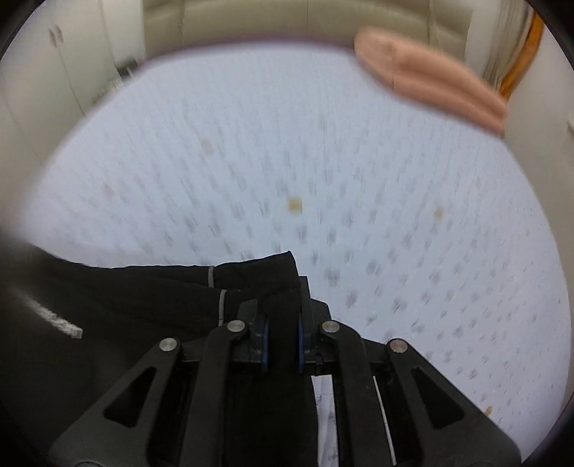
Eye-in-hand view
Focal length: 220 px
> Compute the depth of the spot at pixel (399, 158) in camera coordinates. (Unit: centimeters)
40.7 cm
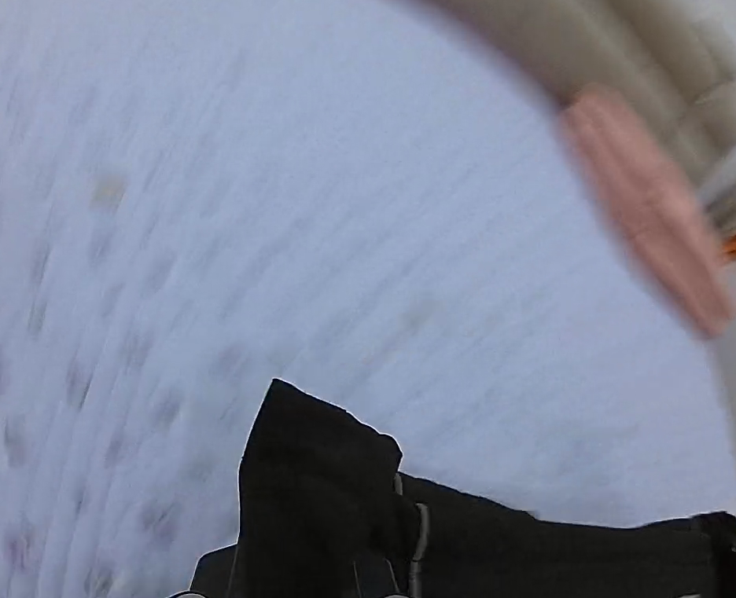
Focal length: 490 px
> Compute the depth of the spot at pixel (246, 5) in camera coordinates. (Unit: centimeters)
49.2 cm
